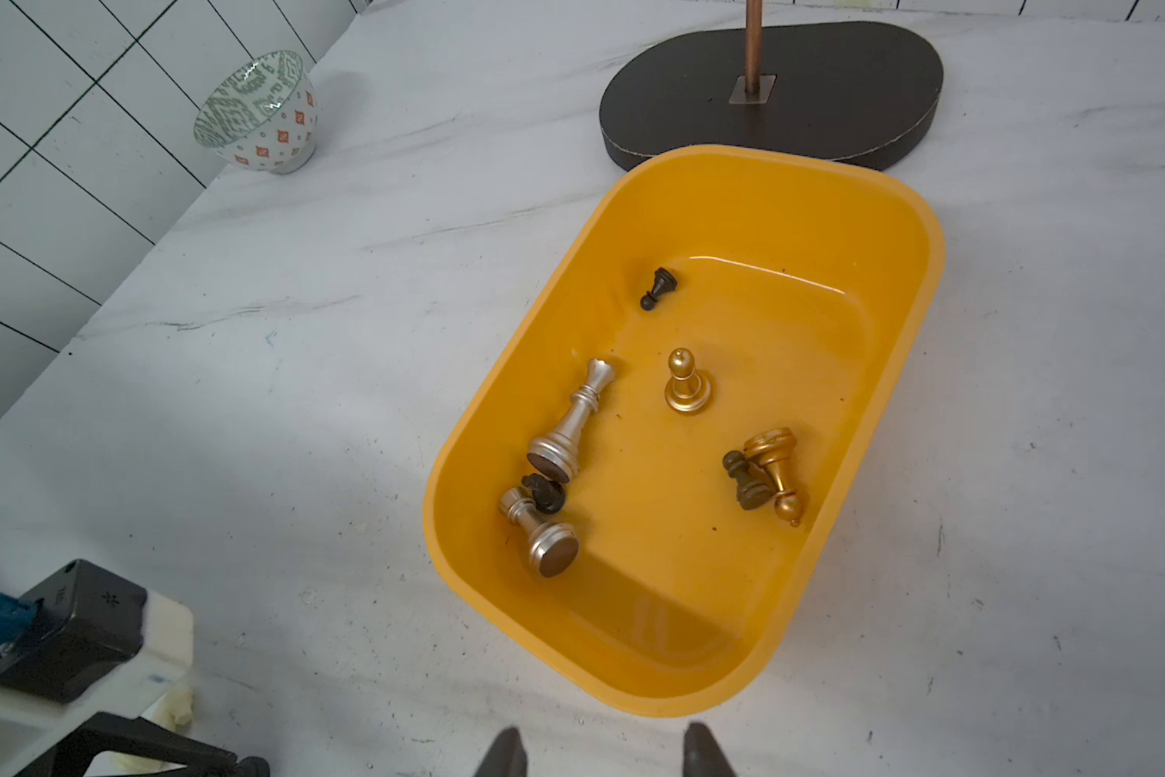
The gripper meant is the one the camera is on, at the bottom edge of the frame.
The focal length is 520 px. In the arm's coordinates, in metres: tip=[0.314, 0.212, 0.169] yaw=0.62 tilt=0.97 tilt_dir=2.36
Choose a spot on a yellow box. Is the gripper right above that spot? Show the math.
Yellow box: pixel (688, 695)
Where the gripper would land: (685, 757)
Offset right in the picture ≈ 0.009 m
Offset up in the picture ≈ 0.017 m
Picture right, in the arm's axes = (cos(yaw), sin(yaw)) = (cos(0.62), sin(0.62)) = (0.814, 0.581)
Picture up, in the arm's axes = (-sin(yaw), cos(yaw)) = (-0.581, 0.814)
Move = offset right * picture right + offset up * picture up = 0.009 * (0.814, 0.581) + 0.017 * (-0.581, 0.814) = (-0.003, 0.019) m
Goal = tip + move = (0.314, 0.212) + (-0.003, 0.019) = (0.311, 0.231) m
Distance to move = sqrt((-0.003)^2 + 0.019^2) = 0.019 m
Lined up (within 0.02 m)? 0.019 < 0.02, so yes
